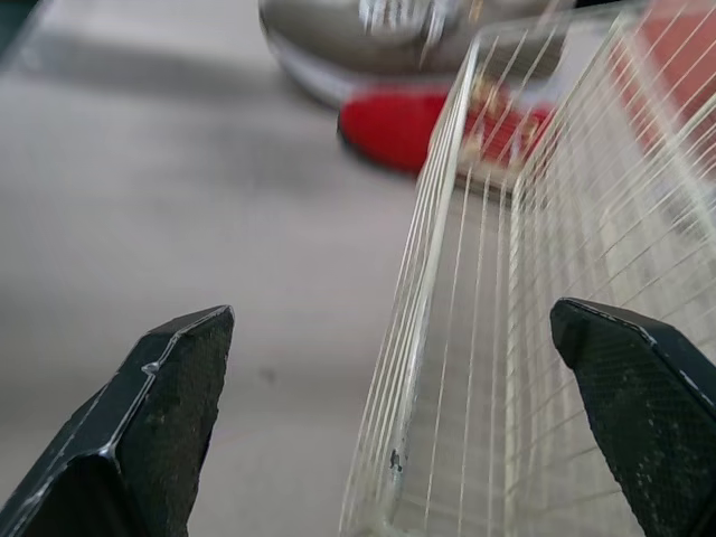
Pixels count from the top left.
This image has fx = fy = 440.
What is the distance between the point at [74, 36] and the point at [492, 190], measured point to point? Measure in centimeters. 32.9
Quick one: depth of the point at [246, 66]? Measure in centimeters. 35.5
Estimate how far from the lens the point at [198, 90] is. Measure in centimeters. 32.3
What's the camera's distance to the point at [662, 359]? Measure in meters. 0.066
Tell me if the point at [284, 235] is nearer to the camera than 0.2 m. No.
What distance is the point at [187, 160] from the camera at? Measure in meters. 0.279
